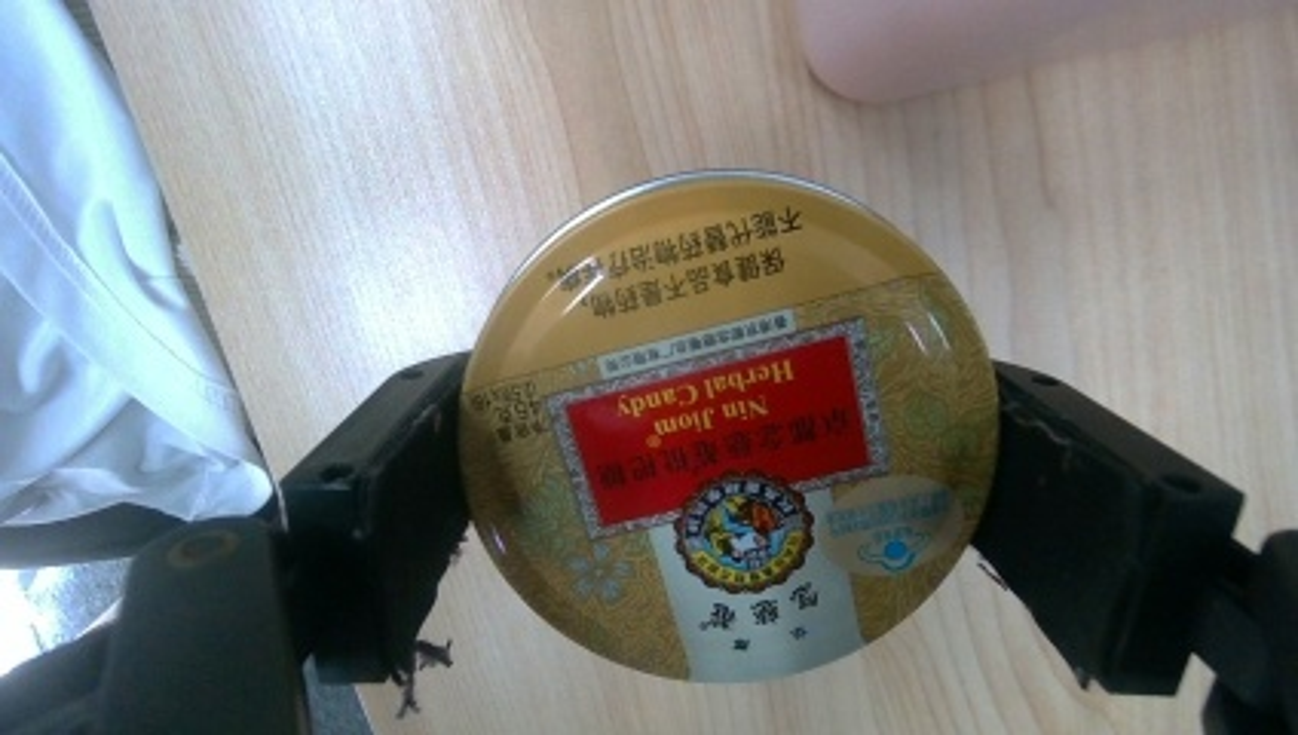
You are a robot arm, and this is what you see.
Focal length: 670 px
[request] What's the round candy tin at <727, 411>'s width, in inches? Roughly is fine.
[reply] around 3 in
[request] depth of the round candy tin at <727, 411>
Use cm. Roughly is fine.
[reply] around 8 cm
